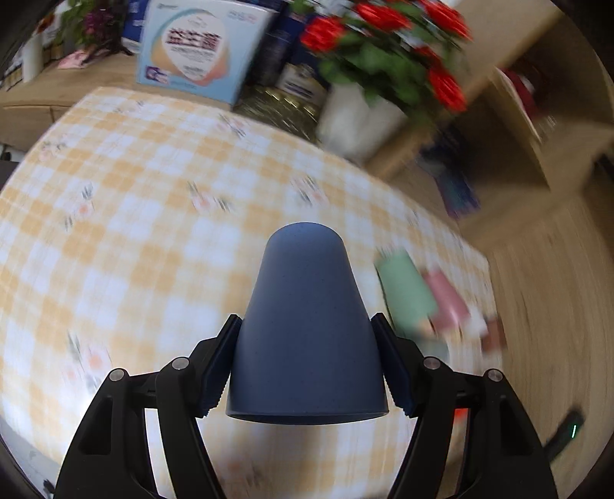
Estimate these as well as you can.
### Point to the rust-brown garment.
I don't see a rust-brown garment.

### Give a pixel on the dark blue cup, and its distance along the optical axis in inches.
x=307, y=337, 3.2 inches

